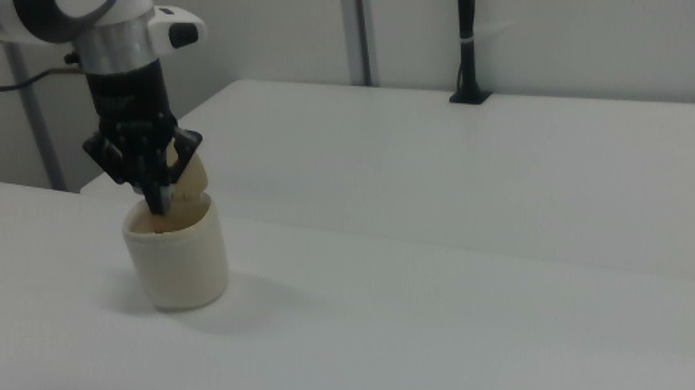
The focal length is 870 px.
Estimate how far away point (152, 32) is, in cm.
84.9
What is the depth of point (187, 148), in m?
0.917
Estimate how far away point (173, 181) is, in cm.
94.7
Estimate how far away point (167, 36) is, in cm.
86.5
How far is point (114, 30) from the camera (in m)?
0.824
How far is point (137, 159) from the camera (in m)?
0.949
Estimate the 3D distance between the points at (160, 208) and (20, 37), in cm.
26.8
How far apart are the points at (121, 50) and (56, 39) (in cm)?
8.9
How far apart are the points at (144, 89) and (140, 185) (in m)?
0.125
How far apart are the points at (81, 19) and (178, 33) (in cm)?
13.8
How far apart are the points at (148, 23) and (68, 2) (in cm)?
11.7
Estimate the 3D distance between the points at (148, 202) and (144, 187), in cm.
1.9
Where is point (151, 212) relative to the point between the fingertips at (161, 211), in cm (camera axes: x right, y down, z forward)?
-0.9, 0.2, -1.0
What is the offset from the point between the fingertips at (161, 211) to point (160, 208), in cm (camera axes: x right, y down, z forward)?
0.2, -0.2, -1.6
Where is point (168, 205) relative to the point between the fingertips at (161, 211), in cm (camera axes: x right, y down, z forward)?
1.1, -0.5, -1.5
